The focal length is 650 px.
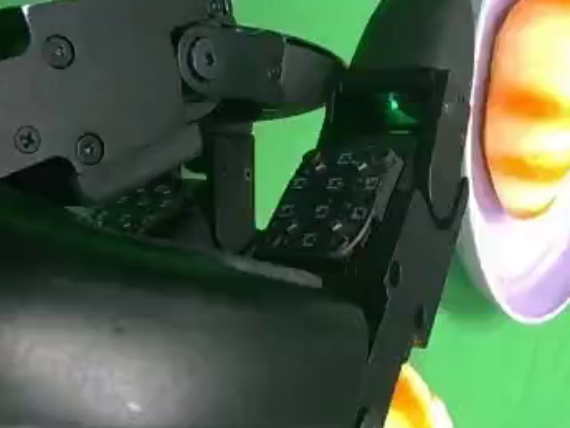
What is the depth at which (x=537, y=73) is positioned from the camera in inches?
10.28

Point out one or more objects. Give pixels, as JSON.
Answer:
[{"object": "plate", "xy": [541, 273]}]

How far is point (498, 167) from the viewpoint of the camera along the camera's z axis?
0.930 ft

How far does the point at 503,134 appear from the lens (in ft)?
0.900

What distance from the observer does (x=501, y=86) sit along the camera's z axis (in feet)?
0.887

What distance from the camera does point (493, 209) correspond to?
30.2 centimetres

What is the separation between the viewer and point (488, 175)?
29.3 cm

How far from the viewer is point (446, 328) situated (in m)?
0.297
